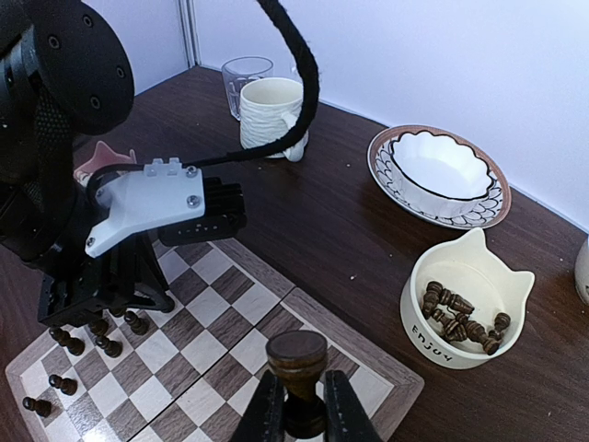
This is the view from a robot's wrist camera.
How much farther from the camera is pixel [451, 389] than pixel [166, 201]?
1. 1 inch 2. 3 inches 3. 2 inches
2
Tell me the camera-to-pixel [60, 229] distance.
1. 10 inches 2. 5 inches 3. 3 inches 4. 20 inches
2
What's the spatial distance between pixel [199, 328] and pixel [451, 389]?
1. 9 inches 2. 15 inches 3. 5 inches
1
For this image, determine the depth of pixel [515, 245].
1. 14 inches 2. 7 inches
1
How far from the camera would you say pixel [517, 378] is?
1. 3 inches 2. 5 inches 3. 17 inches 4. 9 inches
4
